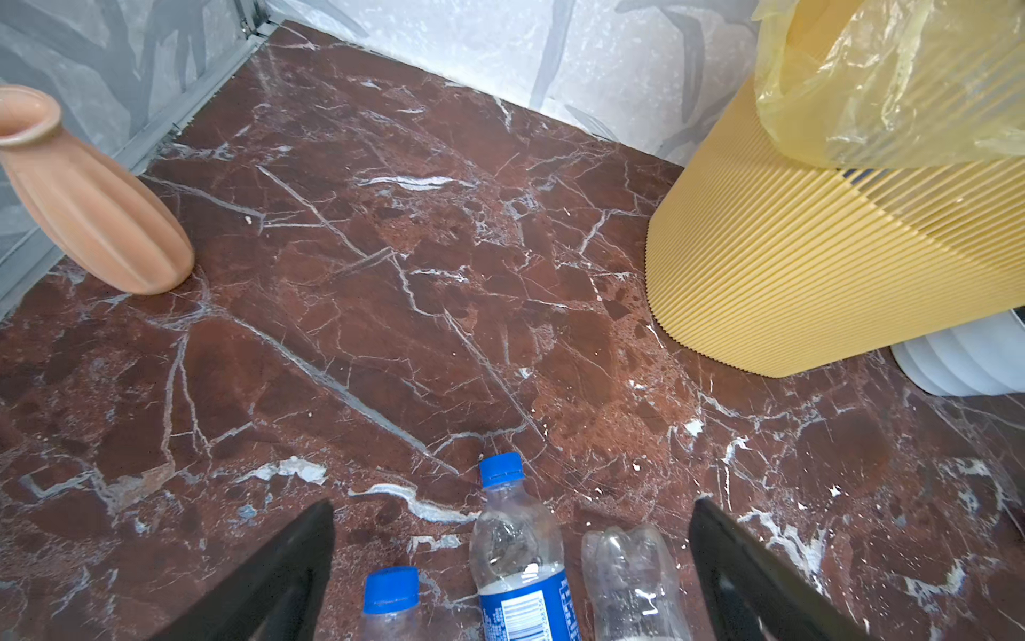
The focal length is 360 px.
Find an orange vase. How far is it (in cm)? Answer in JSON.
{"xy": [97, 212], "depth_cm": 21.1}
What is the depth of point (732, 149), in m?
0.300
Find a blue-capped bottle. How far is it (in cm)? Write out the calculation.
Pixel: (518, 568)
Edges: (470, 561), (561, 543)
Size in the image = sqrt((561 - 470)^2 + (561 - 543)^2) = 93 px
True size ≈ 5.8 cm
Depth = focal length * true size / size in the image = 360 * 5.8 / 93 = 22.5 cm
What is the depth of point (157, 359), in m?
0.259
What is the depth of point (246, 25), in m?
0.466
